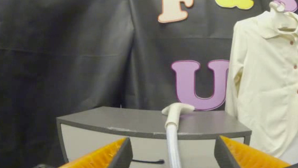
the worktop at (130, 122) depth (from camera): 47.5 cm
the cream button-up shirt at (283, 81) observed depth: 44.0 cm
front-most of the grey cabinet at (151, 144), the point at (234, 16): the grey cabinet at (151, 144)
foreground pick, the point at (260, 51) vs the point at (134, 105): the point at (260, 51)
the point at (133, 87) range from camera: 86.8 cm
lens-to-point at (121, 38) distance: 82.0 cm
